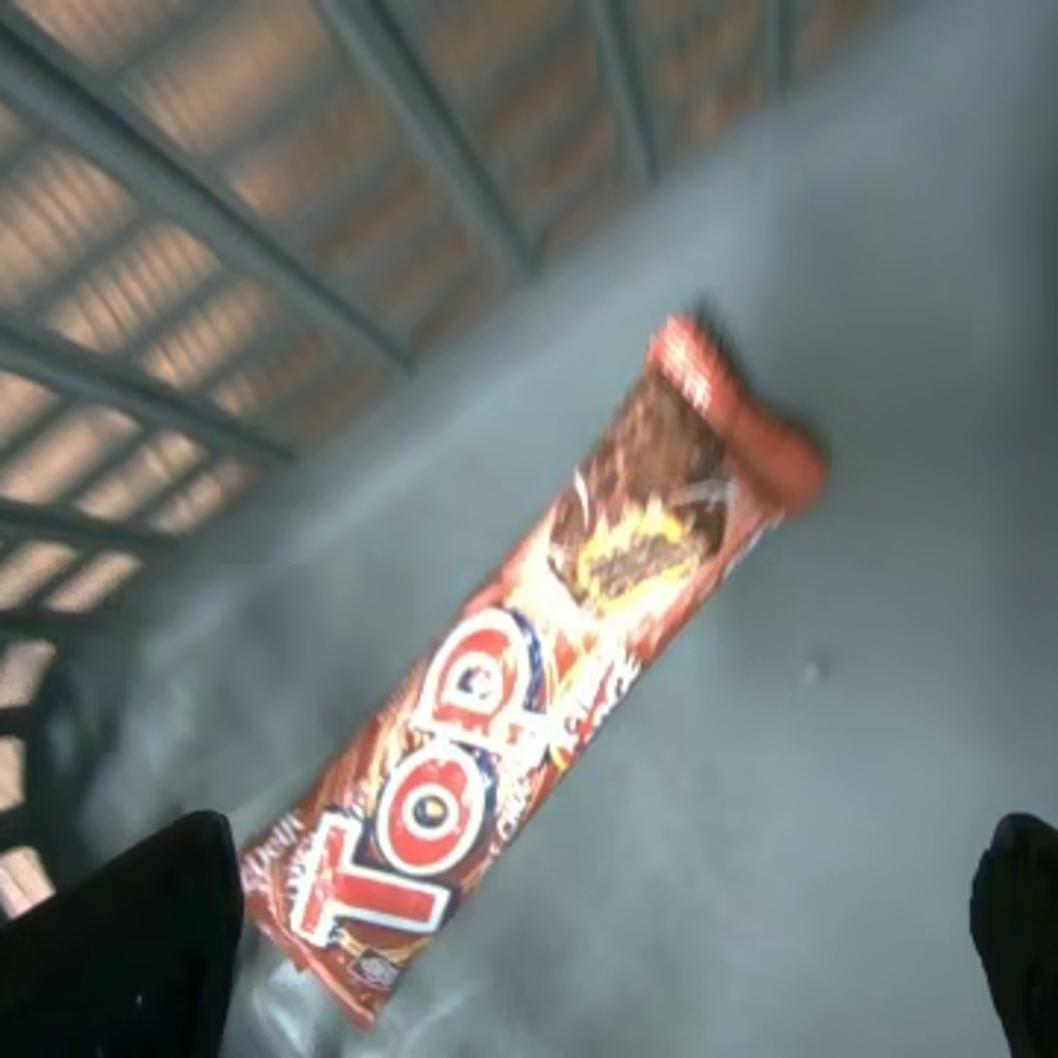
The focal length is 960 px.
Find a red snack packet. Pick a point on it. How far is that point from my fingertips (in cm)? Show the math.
Where the fingertips would meet: pixel (593, 868), depth ≈ 9.5 cm
Red snack packet: pixel (697, 471), depth ≈ 21.4 cm
Ahead = object depth − fingertip depth = 21.4 − 9.5 = 11.9 cm
Right of the fingertips ≈ 2.2 cm
Down from the fingertips ≈ -4.7 cm
Total distance = √(ahead² + right² + down²) = √(11.9² + 2.2² + (-4.7)²) = 13.0 cm
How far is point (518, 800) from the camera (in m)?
0.222
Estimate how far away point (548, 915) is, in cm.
23.2
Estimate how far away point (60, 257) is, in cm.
13.9
